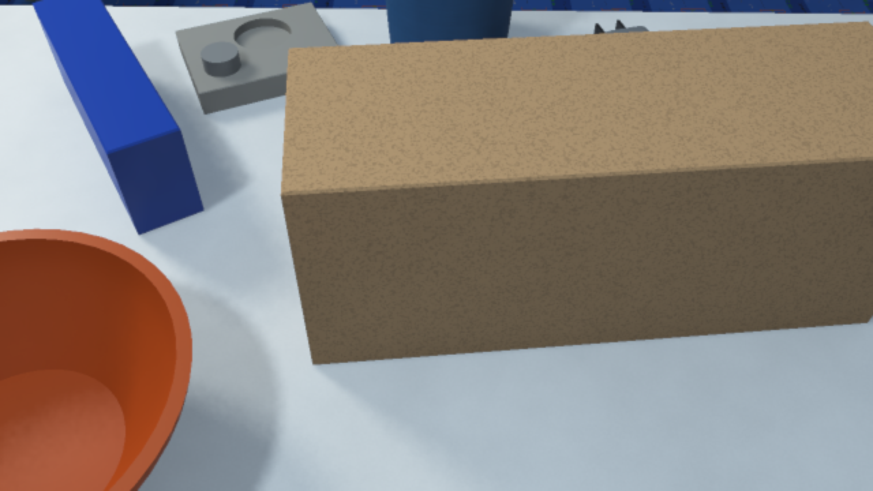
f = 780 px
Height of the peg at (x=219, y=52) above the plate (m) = 0.009
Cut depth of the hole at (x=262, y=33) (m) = 0.005
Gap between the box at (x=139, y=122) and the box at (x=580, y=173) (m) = 0.049
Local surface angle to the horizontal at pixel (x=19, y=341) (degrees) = 51
